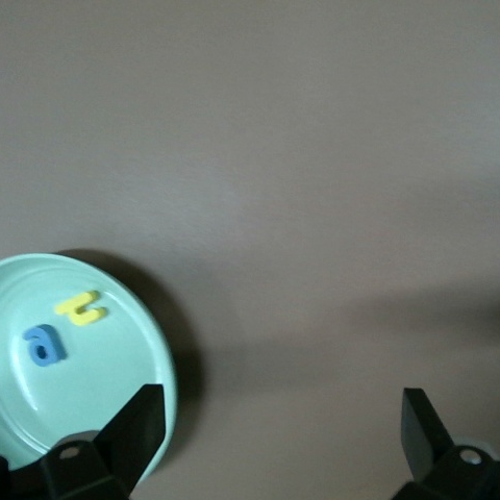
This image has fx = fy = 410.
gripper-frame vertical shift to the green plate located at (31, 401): 0.076 meters down.
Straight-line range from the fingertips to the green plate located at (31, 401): 0.288 meters.
